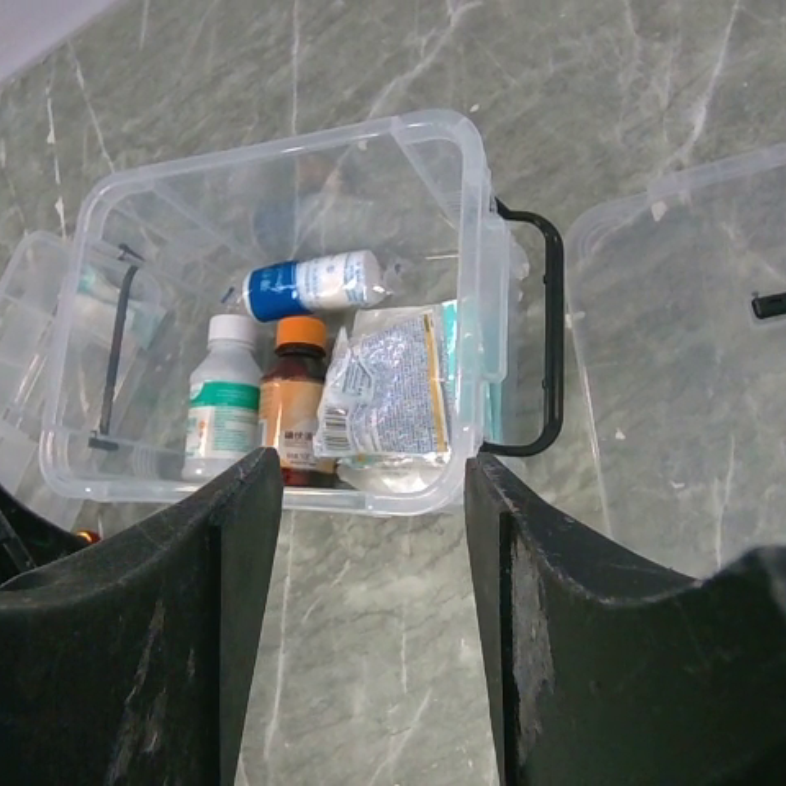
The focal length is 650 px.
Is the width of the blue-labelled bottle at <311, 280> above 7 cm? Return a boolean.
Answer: false
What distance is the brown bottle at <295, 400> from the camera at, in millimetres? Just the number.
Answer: 351
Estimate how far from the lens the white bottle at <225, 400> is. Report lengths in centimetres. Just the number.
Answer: 36.8
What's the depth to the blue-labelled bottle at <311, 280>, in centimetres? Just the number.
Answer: 37.6
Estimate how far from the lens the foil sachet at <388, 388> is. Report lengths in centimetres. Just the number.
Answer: 32.7
